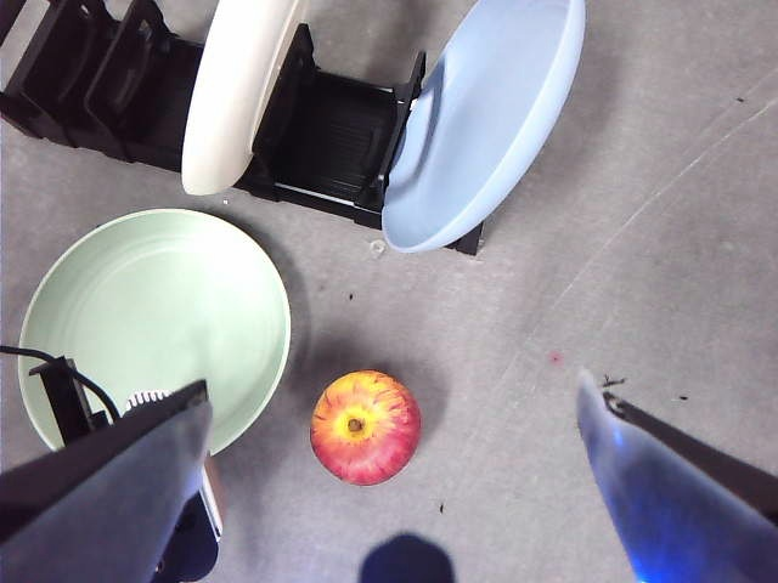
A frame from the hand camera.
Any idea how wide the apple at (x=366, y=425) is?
68 mm
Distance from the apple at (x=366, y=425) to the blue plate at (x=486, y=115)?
218 mm
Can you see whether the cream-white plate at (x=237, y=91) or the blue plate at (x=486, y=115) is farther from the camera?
the blue plate
